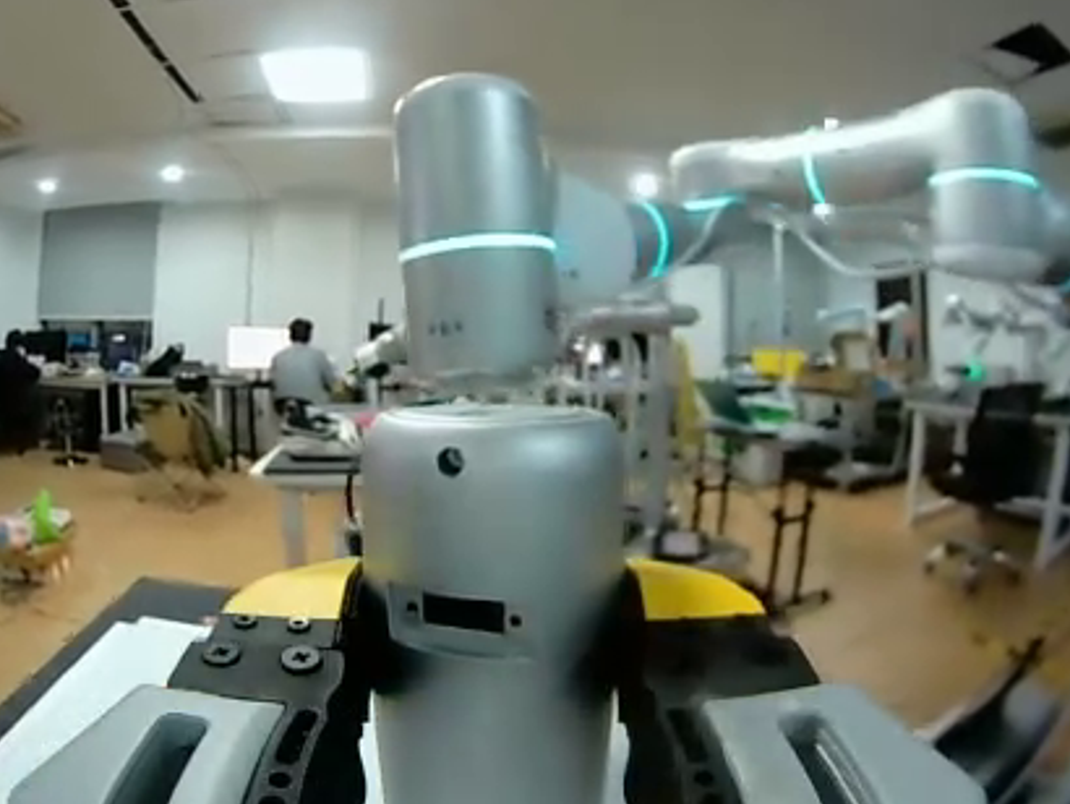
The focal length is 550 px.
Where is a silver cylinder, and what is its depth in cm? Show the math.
Location: (476, 184)
Endpoints: (401, 231), (553, 223)
Span in pixels = sqrt((553 - 401)**2 + (231 - 223)**2) = 152 px
Physical span ~ 9.4 cm
Distance = focal length * physical span / span in pixels = 550 * 9.4 / 152 = 34.0 cm
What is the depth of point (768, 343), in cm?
459.4
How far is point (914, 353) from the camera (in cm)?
433.4
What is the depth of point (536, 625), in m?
0.077
